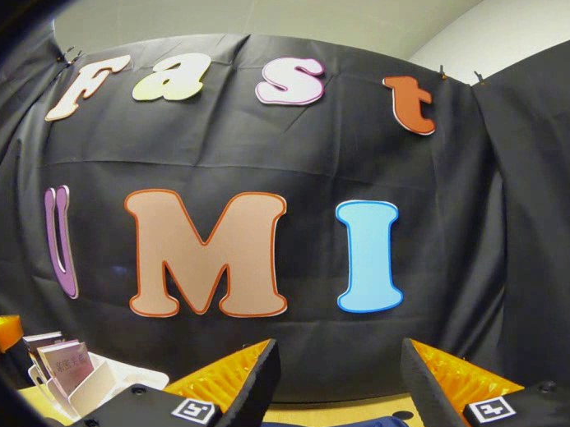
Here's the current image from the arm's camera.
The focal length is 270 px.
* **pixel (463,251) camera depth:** 66.5 cm
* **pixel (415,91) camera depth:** 83.1 cm
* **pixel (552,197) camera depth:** 51.1 cm
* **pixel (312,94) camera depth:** 76.7 cm
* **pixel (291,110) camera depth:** 72.7 cm
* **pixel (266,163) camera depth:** 67.5 cm
